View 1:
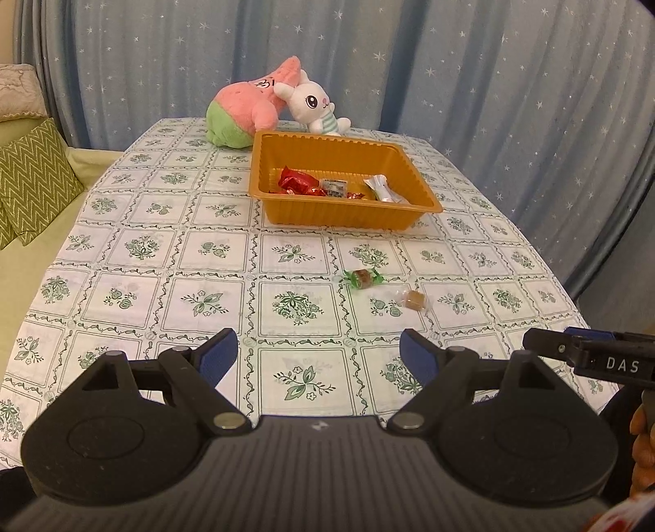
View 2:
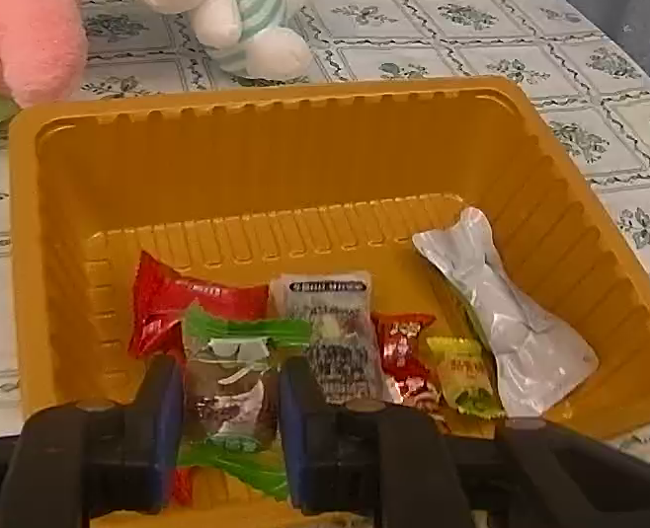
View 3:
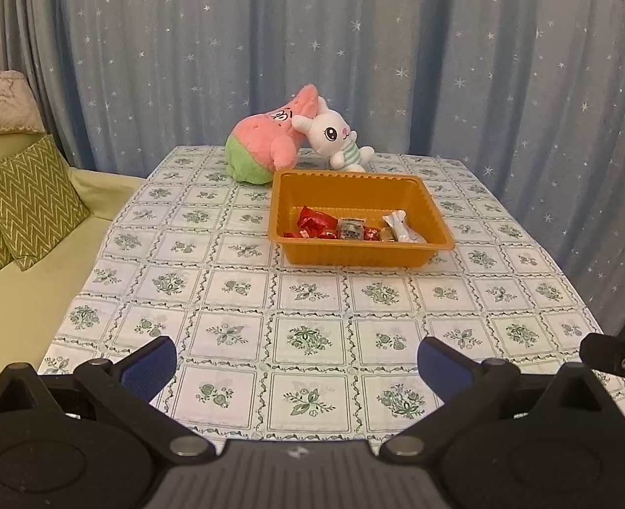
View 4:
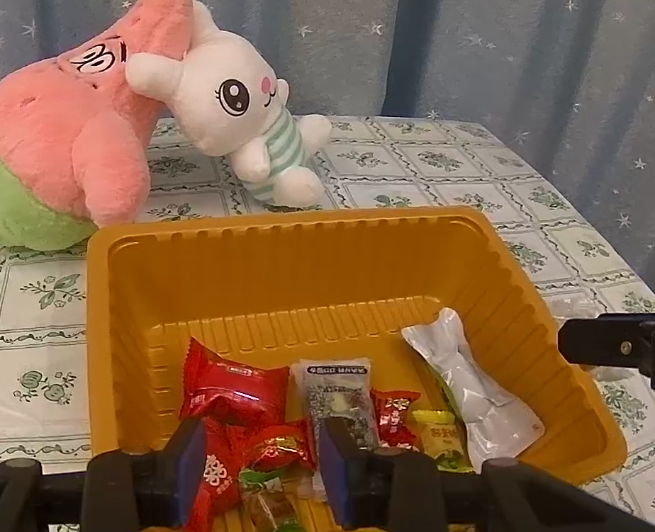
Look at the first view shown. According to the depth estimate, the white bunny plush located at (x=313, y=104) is 581 millimeters from the camera.
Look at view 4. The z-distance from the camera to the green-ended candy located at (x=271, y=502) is 245 millimeters.
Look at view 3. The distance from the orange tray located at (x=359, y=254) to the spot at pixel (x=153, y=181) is 494 millimeters.
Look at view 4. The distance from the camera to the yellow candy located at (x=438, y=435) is 300 millimeters.
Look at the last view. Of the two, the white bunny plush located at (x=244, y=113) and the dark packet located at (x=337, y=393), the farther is the white bunny plush.
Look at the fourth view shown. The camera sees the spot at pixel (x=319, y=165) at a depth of 542 millimeters.
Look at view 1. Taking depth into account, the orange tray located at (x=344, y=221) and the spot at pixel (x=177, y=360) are 368 millimeters apart.
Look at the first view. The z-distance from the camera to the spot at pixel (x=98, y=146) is 1030 millimeters.
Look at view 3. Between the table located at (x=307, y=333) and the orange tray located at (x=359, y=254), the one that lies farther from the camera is the orange tray.
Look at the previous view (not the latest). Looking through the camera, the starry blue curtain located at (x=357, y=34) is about 879 millimeters away.
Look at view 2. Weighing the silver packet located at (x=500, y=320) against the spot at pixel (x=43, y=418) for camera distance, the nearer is the spot at pixel (x=43, y=418).
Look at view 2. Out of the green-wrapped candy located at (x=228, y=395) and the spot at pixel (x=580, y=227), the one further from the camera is the spot at pixel (x=580, y=227).
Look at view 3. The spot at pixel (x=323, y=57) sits 924 millimeters from the camera.
